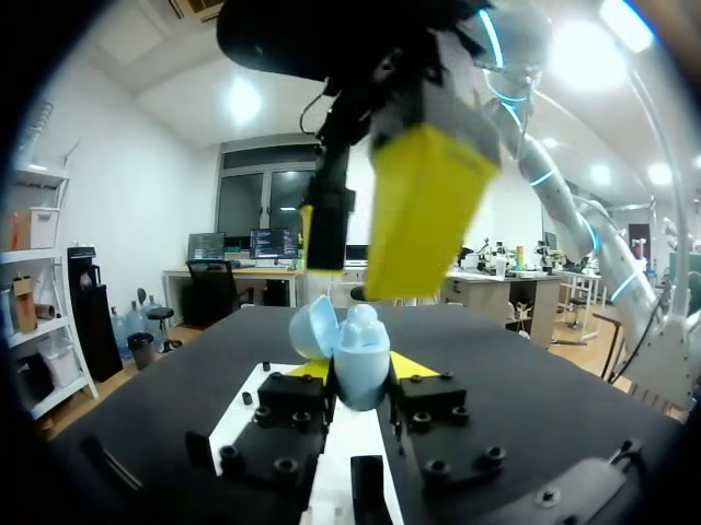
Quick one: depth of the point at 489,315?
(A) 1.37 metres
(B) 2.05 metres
A
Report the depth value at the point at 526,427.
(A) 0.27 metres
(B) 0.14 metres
B
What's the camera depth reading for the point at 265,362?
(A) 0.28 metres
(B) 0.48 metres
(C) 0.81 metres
A
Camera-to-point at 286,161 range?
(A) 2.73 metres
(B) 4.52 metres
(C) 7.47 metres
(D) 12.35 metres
A
